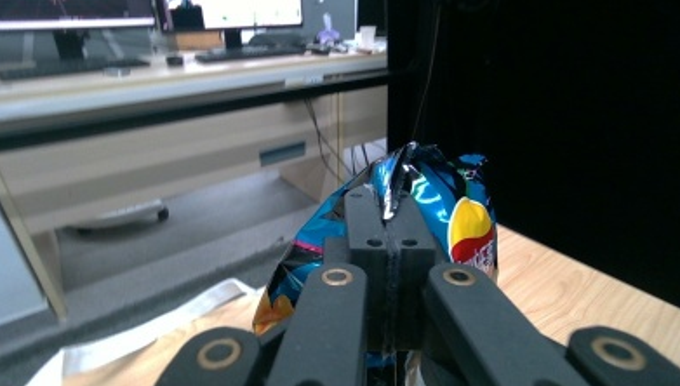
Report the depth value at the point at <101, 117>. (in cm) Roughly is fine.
88 cm
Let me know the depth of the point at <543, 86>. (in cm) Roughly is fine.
129 cm
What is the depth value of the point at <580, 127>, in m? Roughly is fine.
1.23 m
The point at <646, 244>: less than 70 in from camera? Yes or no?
yes
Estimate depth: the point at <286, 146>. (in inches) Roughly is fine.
62 in
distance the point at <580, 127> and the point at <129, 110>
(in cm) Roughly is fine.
134 cm
